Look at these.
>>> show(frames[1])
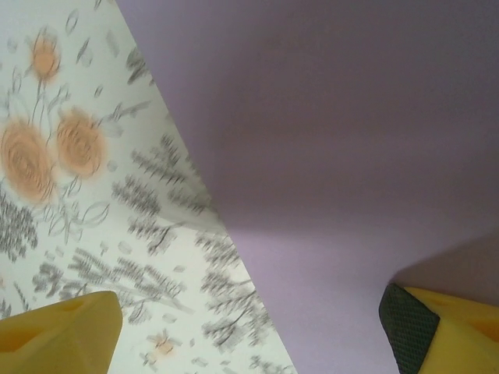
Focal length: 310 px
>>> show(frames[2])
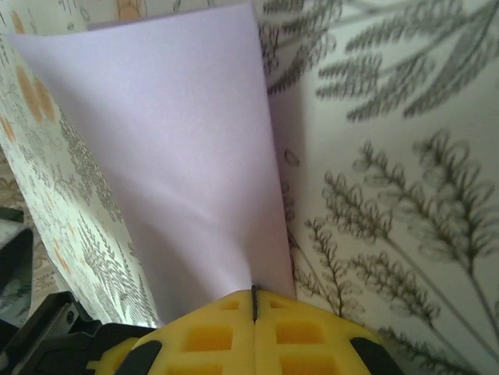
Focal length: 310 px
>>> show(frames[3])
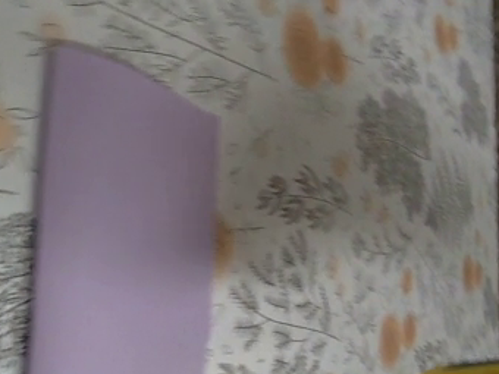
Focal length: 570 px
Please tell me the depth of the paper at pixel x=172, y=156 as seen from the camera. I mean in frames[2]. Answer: The depth is 8.9 cm.
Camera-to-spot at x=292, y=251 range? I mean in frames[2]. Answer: About 7.6 cm from the camera.
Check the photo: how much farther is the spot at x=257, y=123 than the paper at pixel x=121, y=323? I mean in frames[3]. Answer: Something like 8.6 cm.
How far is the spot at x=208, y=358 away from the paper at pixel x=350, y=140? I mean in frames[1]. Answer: That's roughly 10.8 cm.
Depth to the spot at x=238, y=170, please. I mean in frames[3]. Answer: I'd say 27.8 cm.
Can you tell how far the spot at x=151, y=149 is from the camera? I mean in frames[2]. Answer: Its depth is about 9.6 cm.
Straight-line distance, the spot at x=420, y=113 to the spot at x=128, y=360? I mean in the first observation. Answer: That's roughly 17.1 cm.
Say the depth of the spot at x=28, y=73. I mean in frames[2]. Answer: The depth is 20.0 cm.
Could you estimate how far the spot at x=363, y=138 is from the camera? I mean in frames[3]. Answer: Its depth is about 40.4 cm.
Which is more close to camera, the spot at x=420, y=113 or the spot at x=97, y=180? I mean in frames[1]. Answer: The spot at x=420, y=113 is nearer.
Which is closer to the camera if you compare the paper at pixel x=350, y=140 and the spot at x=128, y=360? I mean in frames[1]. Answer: It looks like the paper at pixel x=350, y=140 is nearer.
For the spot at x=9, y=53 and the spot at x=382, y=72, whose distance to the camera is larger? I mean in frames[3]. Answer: The spot at x=382, y=72 is further.
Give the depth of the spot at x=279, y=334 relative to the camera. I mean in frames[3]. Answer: About 30.0 cm from the camera.
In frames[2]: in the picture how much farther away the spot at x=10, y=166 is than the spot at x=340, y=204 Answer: Around 44.5 cm deeper.
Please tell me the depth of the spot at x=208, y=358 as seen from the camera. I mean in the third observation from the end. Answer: Roughly 13.0 cm from the viewpoint.
